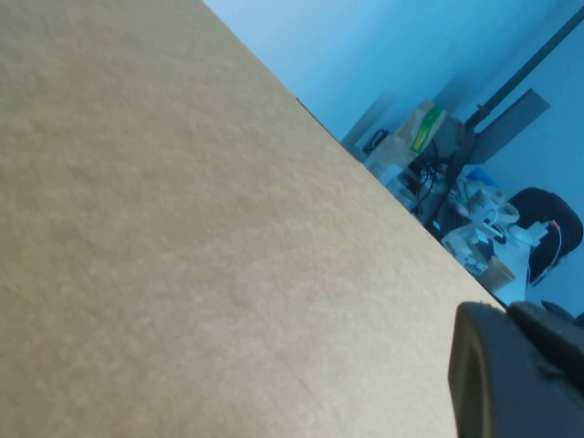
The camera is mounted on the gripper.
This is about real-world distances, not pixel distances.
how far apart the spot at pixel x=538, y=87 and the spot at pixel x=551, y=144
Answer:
0.17 m
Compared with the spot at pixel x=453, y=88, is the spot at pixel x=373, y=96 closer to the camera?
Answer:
yep
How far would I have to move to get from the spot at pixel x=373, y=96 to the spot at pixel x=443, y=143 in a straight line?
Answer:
0.48 m
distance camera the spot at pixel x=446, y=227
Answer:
1.47 m
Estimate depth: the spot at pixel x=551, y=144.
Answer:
1.61 m
